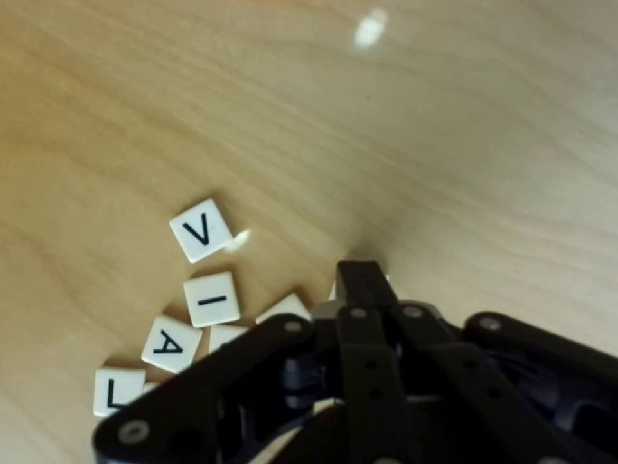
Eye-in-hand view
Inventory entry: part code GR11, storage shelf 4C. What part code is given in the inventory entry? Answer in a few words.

GR11

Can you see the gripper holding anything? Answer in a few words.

Nothing clearly visible

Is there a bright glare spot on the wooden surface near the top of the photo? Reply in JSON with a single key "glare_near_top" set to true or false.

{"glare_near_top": true}

4 inches — is the tile at pixel (x=171, y=345) closer than that to the camera?

Nope

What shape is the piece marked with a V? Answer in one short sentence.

It is a flat square.

